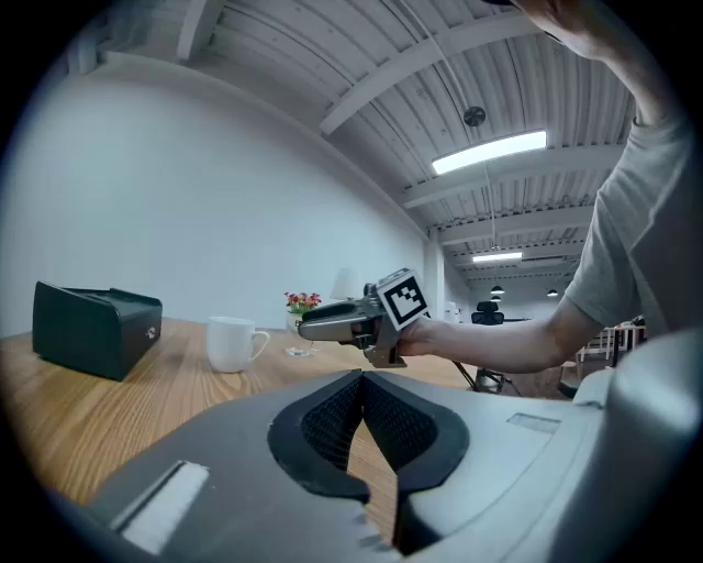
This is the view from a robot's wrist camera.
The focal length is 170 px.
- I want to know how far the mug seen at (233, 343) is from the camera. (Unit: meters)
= 0.19
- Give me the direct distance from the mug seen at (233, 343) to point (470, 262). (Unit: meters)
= 5.17
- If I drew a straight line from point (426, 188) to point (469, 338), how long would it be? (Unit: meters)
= 2.69
